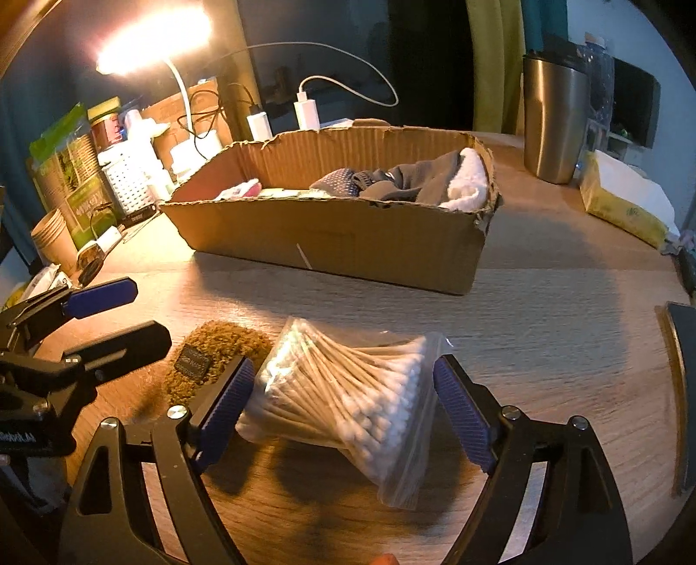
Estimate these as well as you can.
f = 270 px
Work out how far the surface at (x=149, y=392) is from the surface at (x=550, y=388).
The distance from the surface at (x=149, y=392) to the surface at (x=550, y=388) is 25.4 cm.

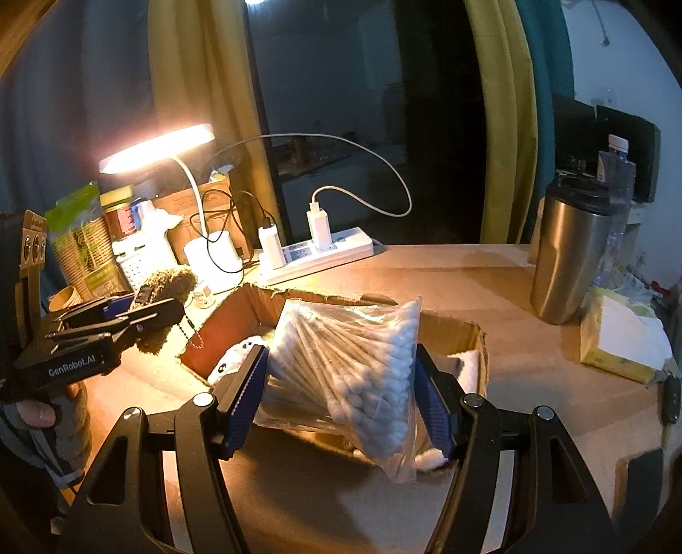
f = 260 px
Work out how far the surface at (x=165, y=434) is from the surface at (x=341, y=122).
The distance from the surface at (x=165, y=434) to the surface at (x=341, y=122) is 71.2 cm.

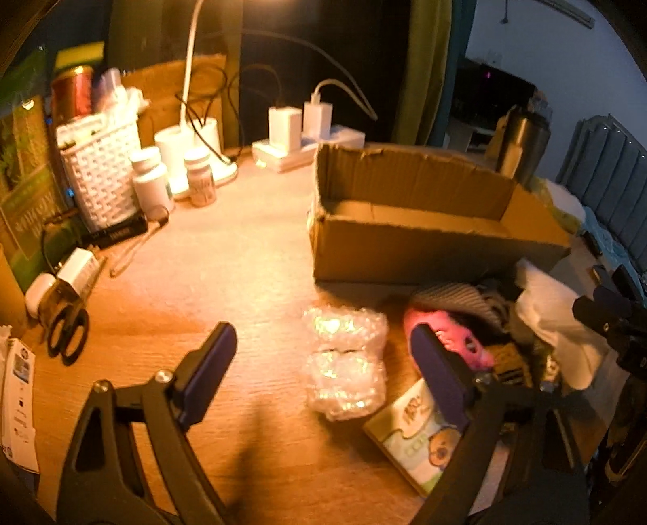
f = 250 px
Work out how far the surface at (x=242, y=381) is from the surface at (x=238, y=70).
The distance from the surface at (x=242, y=381) to the surface at (x=238, y=70) is 48.2 cm.

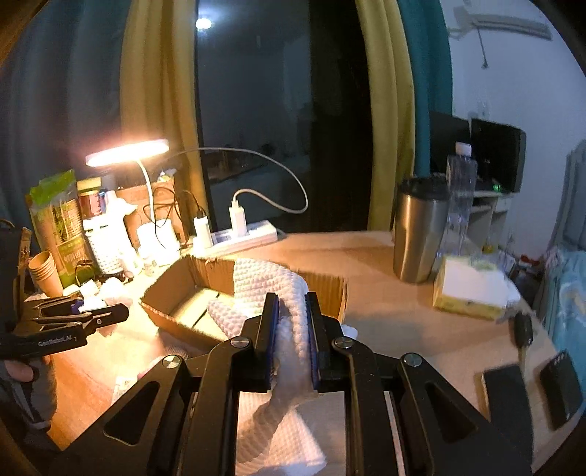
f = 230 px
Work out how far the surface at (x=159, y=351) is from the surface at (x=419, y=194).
The distance from the surface at (x=159, y=351) to the surface at (x=419, y=194) is 42.7 cm.

